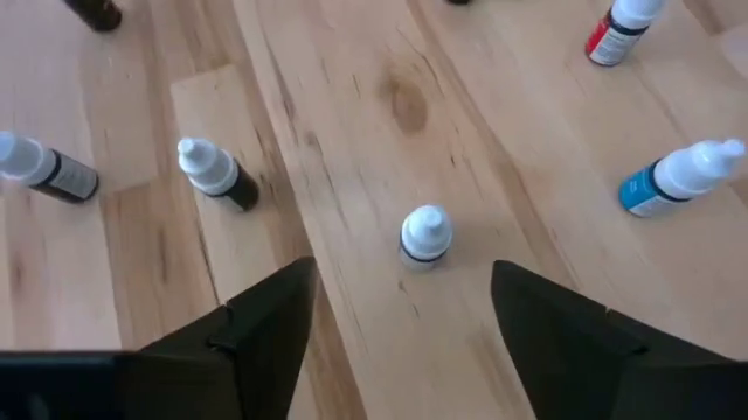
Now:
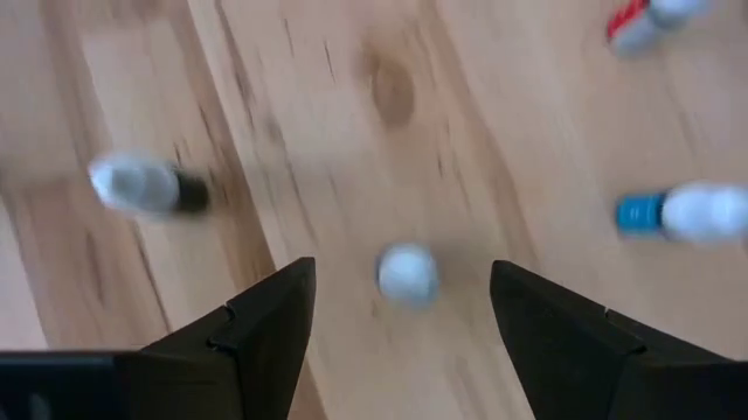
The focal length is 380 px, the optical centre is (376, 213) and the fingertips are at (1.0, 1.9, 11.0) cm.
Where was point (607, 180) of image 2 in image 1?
[605, 166]
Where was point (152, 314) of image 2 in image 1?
[205, 292]
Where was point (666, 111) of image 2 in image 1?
[650, 106]
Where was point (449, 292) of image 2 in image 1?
[468, 268]
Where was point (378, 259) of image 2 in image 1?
[402, 242]
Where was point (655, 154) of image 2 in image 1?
[647, 143]
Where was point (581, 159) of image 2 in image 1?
[579, 150]
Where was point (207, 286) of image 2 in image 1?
[253, 268]
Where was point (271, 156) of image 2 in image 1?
[311, 162]
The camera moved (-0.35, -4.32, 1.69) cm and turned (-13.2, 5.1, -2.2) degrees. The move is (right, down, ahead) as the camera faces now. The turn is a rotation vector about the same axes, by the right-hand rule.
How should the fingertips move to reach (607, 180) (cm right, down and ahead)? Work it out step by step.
Same point in image 1: (605, 166)
Lens distortion: small
Without the rotation = (605, 166) rotated by (13.2, -5.1, 2.2) degrees = (575, 86)
Disparity in y = 86 − 180 = -94 px
Pixels from centre = 86 − 213 = -127 px
Depth = (focal length × move down − pixels from centre × move ahead) / disparity = (380 × (-4.32) − (-127) × 1.69) / (-94) = (-1641.6 − (-214.63)) / (-94) = -1426.97 / (-94) = 15.2 cm
Right of the camera = (x − centre x) × depth / focal length = (607 − 376) × 15.2 / 380 = 9.2 cm
Down from the camera = (y − centre y) × depth / focal length = (180 − 213) × 15.2 / 380 = -1.3 cm
From the fingertips = (right, down, depth) − fingertips = (9.2, -1.3, 15.2) − (1.0, 1.9, 11.0) = (8.2, -3.2, 4.2) cm
Between the fingers? no
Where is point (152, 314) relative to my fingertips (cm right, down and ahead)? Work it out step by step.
Same point in image 1: (205, 292)
Lens distortion: small
Without the rotation = (205, 292) rotated by (13.2, -5.1, 2.2) degrees = (165, 197)
Disparity in y = 197 − 314 = -117 px
Pixels from centre = 197 − 213 = -16 px
Depth = (focal length × move down − pixels from centre × move ahead) / disparity = (380 × (-4.32) − (-16) × 1.69) / (-117) = (-1641.6 − (-27.04)) / (-117) = -1614.56 / (-117) = 13.8 cm
Right of the camera = (x − centre x) × depth / focal length = (152 − 376) × 13.8 / 380 = -8.1 cm
Down from the camera = (y − centre y) × depth / focal length = (314 − 213) × 13.8 / 380 = 3.7 cm
From the fingertips = (right, down, depth) − fingertips = (-8.1, 3.7, 13.8) − (1.0, 1.9, 11.0) = (-9.1, 1.8, 2.8) cm
Between the fingers? no
